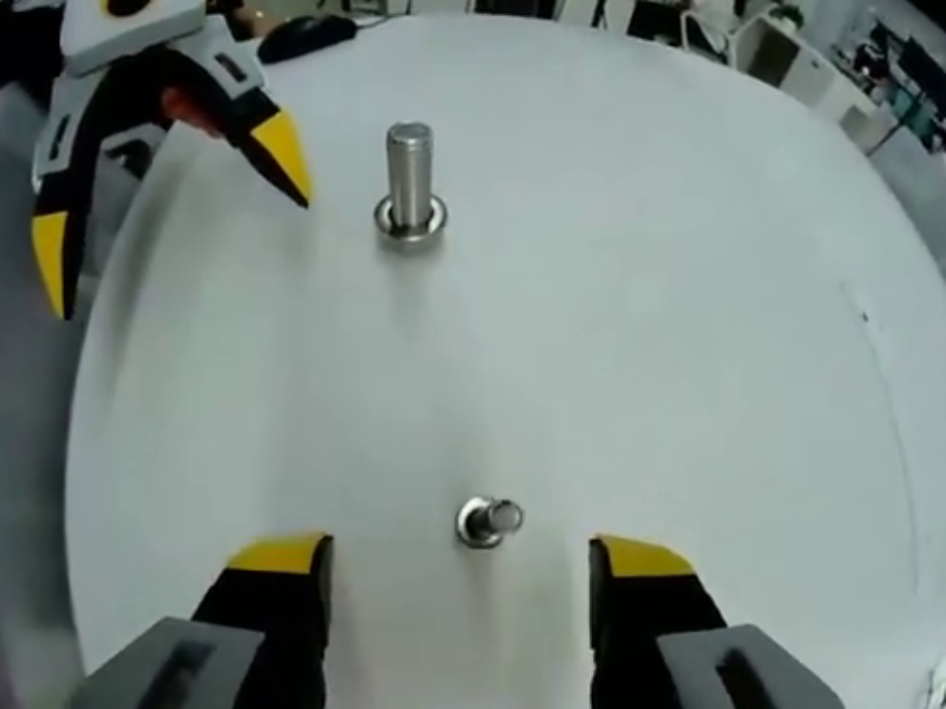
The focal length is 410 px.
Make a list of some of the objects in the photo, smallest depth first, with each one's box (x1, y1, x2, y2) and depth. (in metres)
1. silver metal bolt: [457, 497, 524, 549]; 0.147 m
2. silver metal bolt: [374, 123, 447, 247]; 0.184 m
3. silver metal ring: [374, 197, 447, 249]; 0.190 m
4. black computer mouse: [256, 15, 358, 64]; 0.301 m

